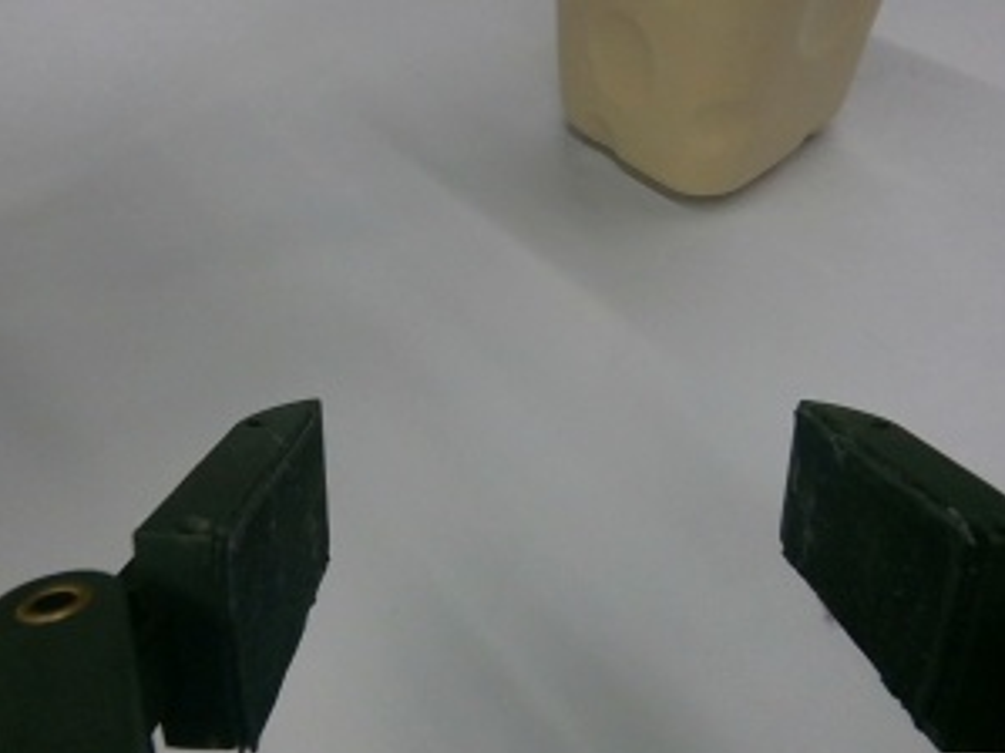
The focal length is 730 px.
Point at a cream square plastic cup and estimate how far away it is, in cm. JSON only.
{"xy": [704, 82], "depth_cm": 20.4}
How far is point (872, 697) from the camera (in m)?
0.16
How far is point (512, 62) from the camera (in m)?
0.30
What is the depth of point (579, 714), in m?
0.17
